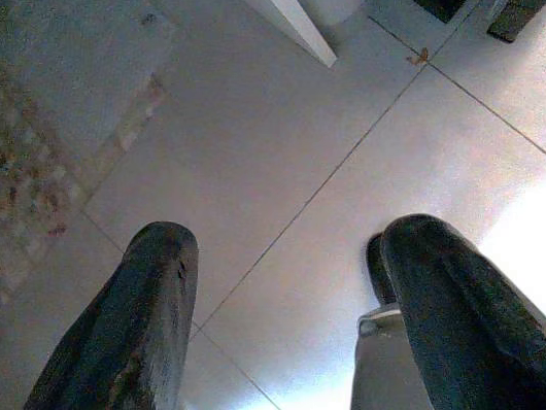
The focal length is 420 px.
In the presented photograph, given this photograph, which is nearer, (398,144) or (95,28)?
(398,144)

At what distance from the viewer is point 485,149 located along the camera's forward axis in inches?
23.01

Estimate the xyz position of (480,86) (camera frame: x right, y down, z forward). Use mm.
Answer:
(283, -162, 580)

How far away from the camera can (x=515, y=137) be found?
57.2cm

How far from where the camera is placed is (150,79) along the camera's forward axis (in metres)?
0.72

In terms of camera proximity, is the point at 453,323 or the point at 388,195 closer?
the point at 453,323

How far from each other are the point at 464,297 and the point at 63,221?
874 millimetres

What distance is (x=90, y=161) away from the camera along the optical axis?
782 millimetres

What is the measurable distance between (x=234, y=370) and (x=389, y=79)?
1.769ft

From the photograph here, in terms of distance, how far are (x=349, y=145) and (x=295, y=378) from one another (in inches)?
15.36

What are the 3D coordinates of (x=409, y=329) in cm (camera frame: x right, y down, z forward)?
(3.0, 2.7, 9.1)

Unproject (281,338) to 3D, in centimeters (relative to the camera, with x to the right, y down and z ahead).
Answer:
(1.4, 22.2, 68.9)

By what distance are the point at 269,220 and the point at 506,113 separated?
0.37 metres

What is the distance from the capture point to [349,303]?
0.65 meters

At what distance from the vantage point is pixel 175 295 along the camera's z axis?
7.9cm

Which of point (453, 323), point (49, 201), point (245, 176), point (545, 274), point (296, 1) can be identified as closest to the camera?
point (453, 323)

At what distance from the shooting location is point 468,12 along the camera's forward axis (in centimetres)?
57.6

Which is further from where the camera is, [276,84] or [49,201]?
[49,201]

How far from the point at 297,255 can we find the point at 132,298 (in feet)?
2.00

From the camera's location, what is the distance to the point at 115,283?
72 millimetres

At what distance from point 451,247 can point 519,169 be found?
22.80 inches

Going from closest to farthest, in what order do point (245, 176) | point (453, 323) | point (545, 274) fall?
point (453, 323) < point (545, 274) < point (245, 176)

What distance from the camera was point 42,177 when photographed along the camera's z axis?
82.5 cm
